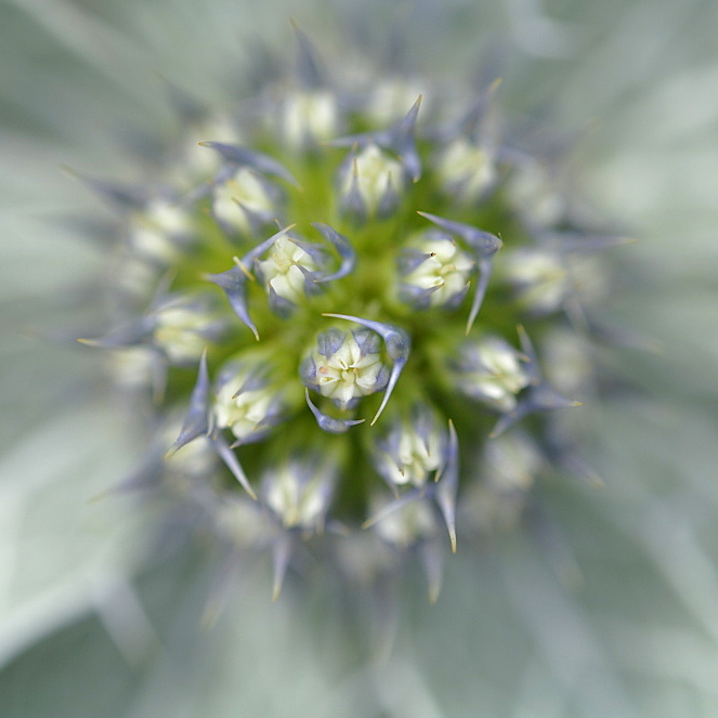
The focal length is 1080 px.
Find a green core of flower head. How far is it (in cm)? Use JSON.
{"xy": [354, 303], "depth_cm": 4.9}
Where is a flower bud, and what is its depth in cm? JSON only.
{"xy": [346, 366], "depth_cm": 4.5}
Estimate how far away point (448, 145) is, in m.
0.052
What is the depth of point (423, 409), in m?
0.049
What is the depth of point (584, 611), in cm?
6.2
